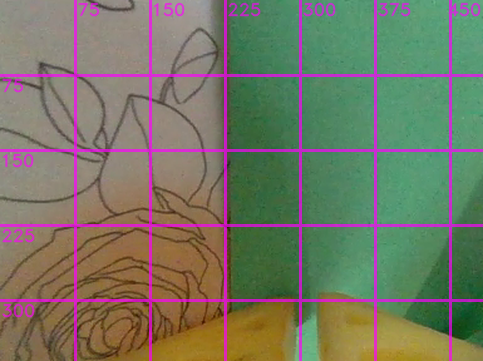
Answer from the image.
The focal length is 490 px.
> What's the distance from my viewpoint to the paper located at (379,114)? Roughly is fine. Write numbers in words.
Nine centimetres
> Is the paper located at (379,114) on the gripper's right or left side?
Right
